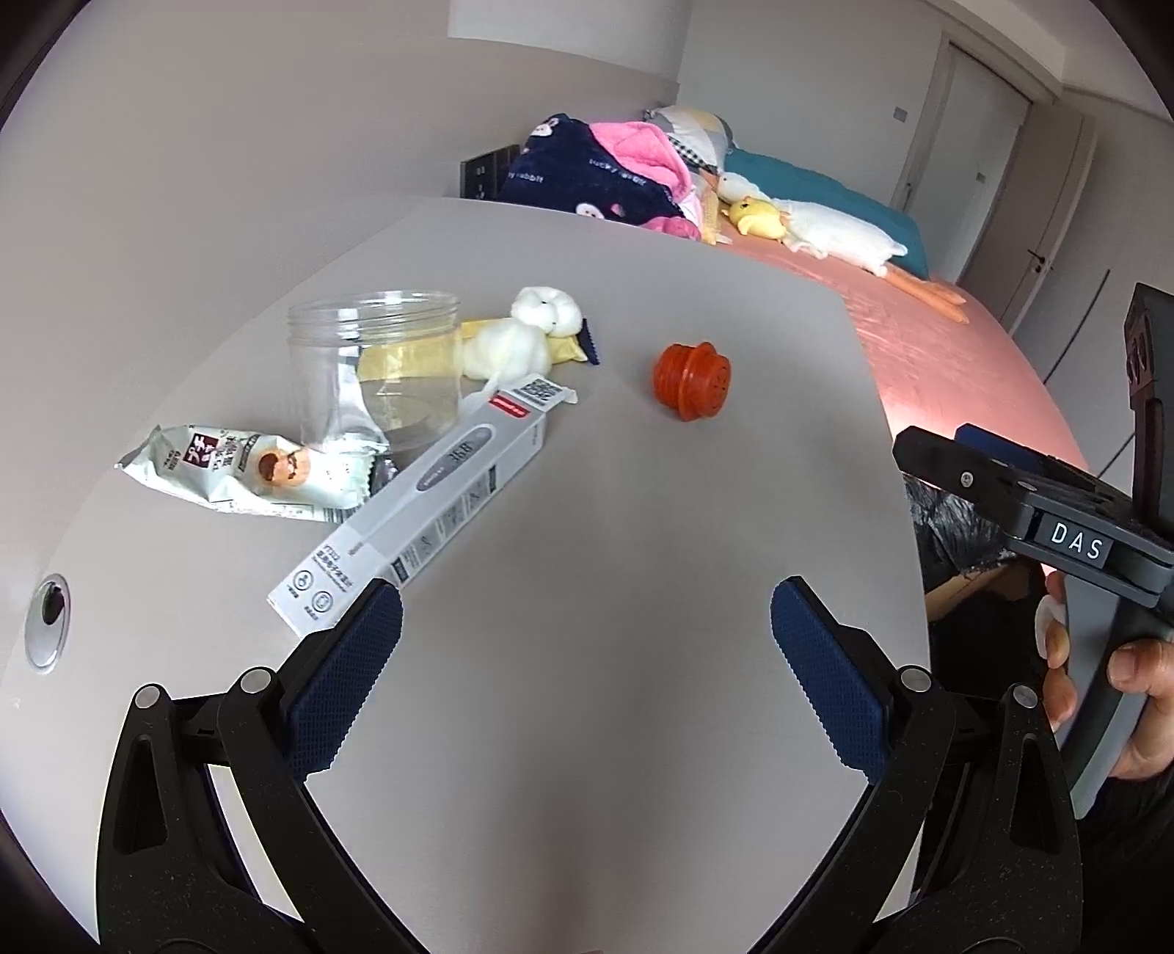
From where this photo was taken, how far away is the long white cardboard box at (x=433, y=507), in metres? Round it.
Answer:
0.17 m
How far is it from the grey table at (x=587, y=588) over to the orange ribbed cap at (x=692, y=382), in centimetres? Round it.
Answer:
12 cm
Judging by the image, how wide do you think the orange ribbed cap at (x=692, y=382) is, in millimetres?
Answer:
43 mm
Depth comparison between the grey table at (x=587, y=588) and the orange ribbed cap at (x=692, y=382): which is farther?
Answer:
the orange ribbed cap
